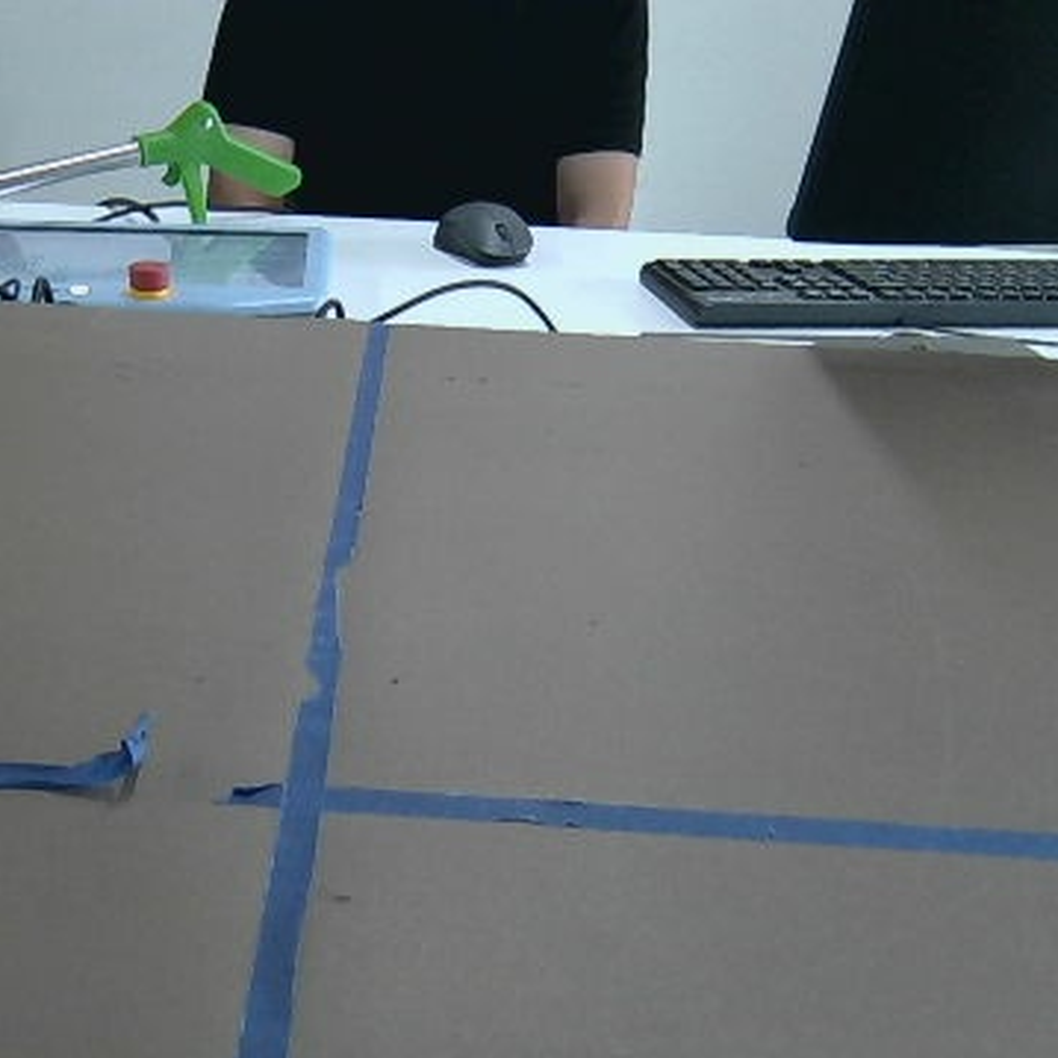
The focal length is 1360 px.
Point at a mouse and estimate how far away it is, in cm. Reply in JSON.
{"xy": [481, 234], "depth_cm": 118.1}
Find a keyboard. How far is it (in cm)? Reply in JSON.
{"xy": [947, 293], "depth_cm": 109.1}
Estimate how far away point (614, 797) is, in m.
0.341
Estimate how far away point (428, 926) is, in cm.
29.7
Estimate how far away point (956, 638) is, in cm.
41.9
